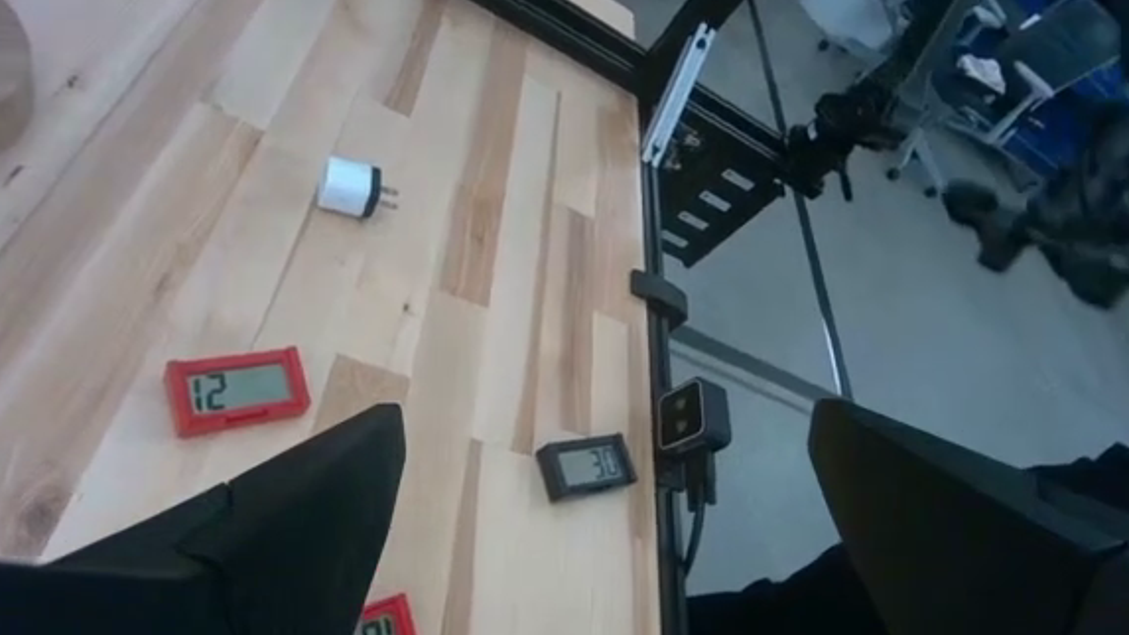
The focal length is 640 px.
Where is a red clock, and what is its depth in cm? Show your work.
Pixel: (245, 389)
Opposite edges: (230, 356), (243, 424)
Span in the image = sqrt((243 - 230)^2 + (424 - 356)^2) = 69 px
True span ≈ 3.7 cm
Distance from the camera = focal length * true span / span in the image = 640 * 3.7 / 69 = 34.3 cm
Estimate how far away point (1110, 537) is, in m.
0.061
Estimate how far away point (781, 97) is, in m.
3.447
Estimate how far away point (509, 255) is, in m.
0.496
